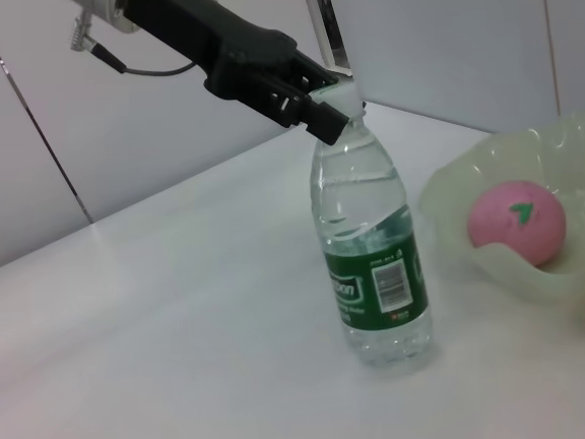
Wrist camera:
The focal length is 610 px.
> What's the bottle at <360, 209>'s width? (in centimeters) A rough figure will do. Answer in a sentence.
Width-wise, the bottle at <360, 209> comes in at 6 centimeters.
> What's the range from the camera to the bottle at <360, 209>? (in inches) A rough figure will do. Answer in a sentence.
Measured from the camera, the bottle at <360, 209> is 15 inches away.
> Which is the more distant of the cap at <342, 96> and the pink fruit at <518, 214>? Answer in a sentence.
Between the cap at <342, 96> and the pink fruit at <518, 214>, the object deeper in the scene is the pink fruit.
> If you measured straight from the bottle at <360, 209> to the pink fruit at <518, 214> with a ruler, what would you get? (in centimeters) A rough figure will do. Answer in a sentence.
Between the bottle at <360, 209> and the pink fruit at <518, 214>, the distance is 14 centimeters.
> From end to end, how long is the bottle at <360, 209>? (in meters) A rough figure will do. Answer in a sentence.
The actual length of the bottle at <360, 209> is close to 0.19 meters.
